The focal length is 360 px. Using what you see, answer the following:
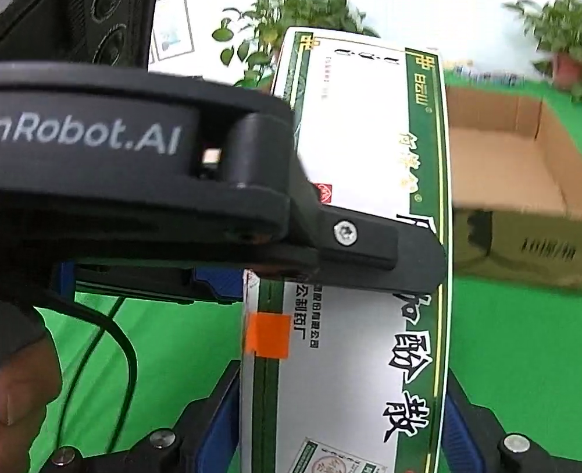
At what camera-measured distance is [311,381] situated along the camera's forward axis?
92 millimetres

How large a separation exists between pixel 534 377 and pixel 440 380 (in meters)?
0.138

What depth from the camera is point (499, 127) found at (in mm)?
454

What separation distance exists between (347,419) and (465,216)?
17.3 centimetres

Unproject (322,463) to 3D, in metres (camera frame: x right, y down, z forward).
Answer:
(0.007, 0.063, 0.085)

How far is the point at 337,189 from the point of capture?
0.346 ft

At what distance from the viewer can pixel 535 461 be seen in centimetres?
5.2

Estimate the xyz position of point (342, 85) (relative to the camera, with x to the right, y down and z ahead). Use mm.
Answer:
(16, -53, 115)

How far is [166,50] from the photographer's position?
141.6 cm

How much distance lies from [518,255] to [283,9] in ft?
3.587

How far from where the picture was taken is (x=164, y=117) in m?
0.046

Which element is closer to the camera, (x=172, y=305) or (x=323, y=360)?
(x=323, y=360)

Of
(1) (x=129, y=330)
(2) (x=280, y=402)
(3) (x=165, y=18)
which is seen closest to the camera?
(2) (x=280, y=402)

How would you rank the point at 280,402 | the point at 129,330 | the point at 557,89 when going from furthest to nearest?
the point at 557,89 → the point at 129,330 → the point at 280,402

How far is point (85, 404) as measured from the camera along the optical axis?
8.20 inches

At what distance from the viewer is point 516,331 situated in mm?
201

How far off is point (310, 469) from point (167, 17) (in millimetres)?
1718

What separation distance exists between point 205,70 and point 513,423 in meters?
1.599

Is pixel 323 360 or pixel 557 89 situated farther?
pixel 557 89

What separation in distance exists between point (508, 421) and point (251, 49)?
3.838 feet

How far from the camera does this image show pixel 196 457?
2.72 inches

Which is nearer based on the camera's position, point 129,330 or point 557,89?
point 129,330

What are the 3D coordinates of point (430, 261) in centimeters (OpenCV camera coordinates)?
(3.7, 0.6, 9.0)
